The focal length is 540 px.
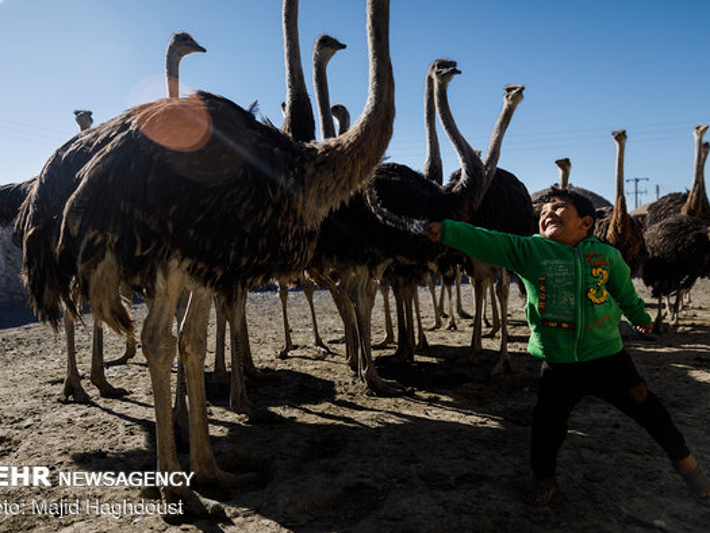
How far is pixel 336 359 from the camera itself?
19.8 feet

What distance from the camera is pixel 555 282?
8.30 feet

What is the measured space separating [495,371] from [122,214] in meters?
3.63

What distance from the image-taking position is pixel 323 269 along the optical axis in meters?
4.78

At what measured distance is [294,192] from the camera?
9.00ft

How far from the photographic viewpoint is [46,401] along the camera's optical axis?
14.7 feet

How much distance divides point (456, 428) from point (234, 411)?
1598 mm

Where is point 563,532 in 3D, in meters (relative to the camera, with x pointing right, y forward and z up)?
(0.87, 2.27, -1.11)

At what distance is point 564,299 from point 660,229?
229 inches

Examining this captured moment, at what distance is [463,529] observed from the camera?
7.52 feet

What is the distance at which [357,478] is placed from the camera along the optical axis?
2858 mm

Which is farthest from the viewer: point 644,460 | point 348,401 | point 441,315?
point 441,315

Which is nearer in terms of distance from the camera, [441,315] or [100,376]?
[100,376]

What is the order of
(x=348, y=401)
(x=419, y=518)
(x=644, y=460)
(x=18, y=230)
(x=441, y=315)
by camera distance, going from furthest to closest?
(x=441, y=315), (x=348, y=401), (x=18, y=230), (x=644, y=460), (x=419, y=518)

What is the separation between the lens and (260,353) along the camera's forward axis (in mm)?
6383

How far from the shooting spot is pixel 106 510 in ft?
8.62

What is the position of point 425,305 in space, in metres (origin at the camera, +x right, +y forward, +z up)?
(1.43, 11.03, -0.78)

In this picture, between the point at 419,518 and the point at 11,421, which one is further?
the point at 11,421

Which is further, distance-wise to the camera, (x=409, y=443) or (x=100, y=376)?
(x=100, y=376)

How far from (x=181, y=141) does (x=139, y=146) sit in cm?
19

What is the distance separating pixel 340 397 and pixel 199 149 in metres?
2.63

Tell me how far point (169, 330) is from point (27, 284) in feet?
3.61

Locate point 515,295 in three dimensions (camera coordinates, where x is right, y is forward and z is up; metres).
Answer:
(3.61, 12.11, -0.65)
